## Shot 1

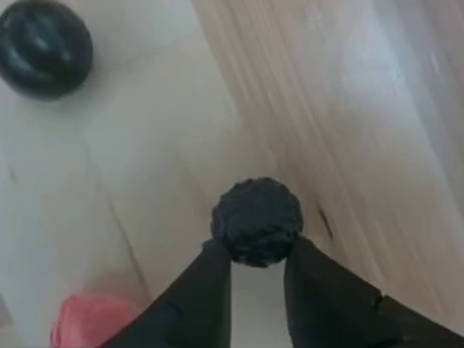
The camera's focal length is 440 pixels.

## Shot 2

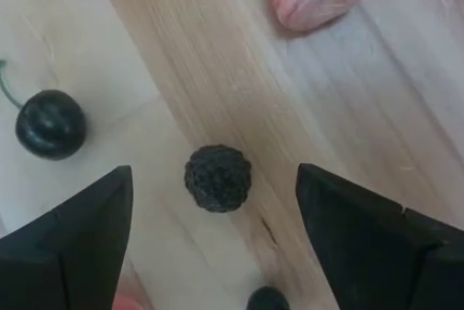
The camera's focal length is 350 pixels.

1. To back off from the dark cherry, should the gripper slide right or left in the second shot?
right
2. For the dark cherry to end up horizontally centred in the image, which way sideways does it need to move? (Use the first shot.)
right
